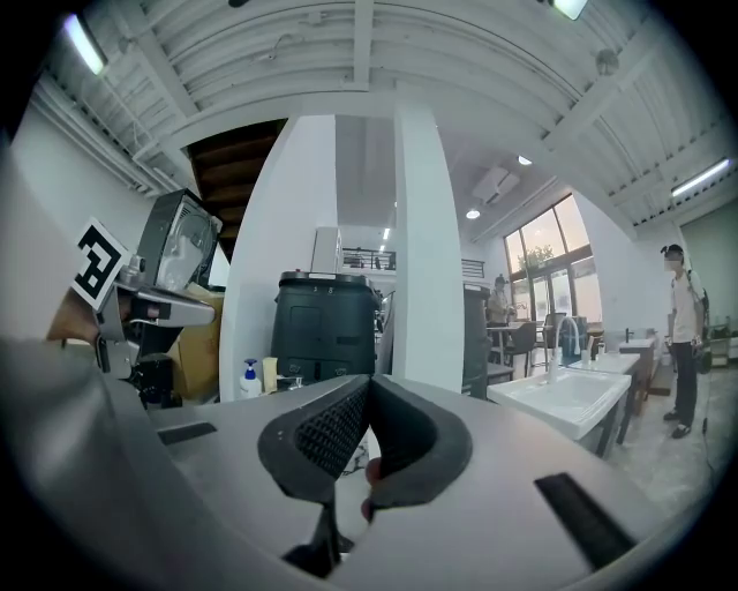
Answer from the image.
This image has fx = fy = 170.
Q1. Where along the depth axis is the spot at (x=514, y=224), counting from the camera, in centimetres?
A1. 482.9 centimetres

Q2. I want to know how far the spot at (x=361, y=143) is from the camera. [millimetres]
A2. 3121 millimetres

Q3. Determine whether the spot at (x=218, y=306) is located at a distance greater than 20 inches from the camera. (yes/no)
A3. yes

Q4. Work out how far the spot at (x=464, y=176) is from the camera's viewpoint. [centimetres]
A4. 421.1 centimetres

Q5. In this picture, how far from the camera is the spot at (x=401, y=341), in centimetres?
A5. 60.9 centimetres

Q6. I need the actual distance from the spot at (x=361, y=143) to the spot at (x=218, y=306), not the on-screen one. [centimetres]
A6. 408.3 centimetres

